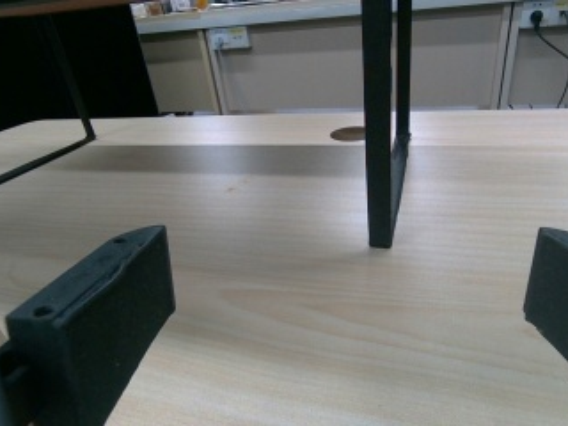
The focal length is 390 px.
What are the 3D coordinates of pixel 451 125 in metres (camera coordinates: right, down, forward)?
(0.235, -0.123, 0.523)

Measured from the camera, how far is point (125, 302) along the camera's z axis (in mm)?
71

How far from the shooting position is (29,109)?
1324mm

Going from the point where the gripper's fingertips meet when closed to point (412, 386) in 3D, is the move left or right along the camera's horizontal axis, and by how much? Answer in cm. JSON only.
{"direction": "right", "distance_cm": 4.4}

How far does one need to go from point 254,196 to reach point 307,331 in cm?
20.4

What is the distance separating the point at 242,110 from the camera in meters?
1.784

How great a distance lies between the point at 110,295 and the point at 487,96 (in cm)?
158.3

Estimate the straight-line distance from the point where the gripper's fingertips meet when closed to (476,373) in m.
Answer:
0.126

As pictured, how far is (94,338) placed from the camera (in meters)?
0.063

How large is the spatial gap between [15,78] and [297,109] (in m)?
0.982

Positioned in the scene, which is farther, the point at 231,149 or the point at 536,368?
the point at 231,149

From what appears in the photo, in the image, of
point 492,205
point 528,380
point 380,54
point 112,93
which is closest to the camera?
point 528,380

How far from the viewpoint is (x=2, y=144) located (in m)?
0.697

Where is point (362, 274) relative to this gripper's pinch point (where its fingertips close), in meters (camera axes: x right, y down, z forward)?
(0.036, 0.035, 0.149)

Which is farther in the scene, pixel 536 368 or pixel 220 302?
pixel 220 302

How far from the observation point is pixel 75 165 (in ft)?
1.813

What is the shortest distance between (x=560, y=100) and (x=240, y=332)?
157.6cm

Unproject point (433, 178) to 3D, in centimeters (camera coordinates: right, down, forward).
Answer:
(15.2, -3.5, 38.1)

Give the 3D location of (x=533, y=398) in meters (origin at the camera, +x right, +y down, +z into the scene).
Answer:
(0.113, 0.084, 0.166)

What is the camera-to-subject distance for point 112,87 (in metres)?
1.494

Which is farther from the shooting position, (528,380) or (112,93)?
(112,93)

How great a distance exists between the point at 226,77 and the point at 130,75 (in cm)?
39.8

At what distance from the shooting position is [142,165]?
520mm

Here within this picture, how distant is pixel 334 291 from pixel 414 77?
1.380 metres

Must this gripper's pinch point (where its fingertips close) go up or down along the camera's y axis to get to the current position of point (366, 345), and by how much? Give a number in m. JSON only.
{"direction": "down", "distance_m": 0.064}

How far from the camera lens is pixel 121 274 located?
7.1 cm

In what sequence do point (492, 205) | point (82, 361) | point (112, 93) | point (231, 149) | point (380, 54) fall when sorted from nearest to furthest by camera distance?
point (82, 361)
point (380, 54)
point (492, 205)
point (231, 149)
point (112, 93)
